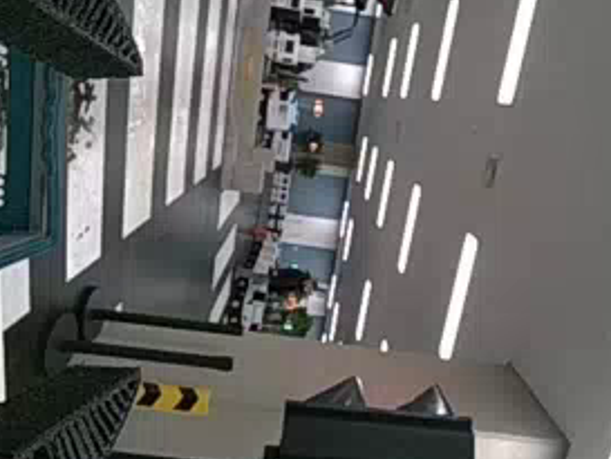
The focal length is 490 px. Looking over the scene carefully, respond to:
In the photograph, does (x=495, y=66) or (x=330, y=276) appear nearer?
(x=495, y=66)

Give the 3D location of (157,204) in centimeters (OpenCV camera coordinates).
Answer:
(-115.7, -19.5, 386.8)

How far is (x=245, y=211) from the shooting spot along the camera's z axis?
10069 mm

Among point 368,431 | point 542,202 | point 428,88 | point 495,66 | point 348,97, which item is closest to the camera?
point 368,431

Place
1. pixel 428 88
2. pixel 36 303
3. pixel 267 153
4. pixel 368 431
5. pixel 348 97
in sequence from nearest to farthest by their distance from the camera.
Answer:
pixel 368 431
pixel 36 303
pixel 428 88
pixel 267 153
pixel 348 97

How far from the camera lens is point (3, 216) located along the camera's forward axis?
42.1 centimetres

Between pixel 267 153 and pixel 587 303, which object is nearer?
pixel 587 303

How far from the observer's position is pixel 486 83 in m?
4.517

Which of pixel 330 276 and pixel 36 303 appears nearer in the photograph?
pixel 36 303

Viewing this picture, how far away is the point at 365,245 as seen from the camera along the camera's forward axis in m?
9.815

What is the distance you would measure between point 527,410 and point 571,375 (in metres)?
0.353

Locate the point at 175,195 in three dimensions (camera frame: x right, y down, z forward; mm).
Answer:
(-1153, -301, 4382)

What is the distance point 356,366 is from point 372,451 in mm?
1283

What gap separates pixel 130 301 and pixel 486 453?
2534 mm

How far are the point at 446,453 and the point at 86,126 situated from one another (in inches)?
87.13

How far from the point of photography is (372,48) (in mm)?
11894

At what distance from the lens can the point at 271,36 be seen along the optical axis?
8.630m

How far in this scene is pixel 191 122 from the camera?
452.7 centimetres

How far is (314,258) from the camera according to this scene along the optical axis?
12.826 m

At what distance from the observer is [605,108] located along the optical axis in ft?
8.521

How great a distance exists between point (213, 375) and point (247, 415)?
1.132ft

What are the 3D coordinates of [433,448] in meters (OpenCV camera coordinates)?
(0.470, 0.807, 1.771)

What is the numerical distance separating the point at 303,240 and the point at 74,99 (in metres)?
10.573
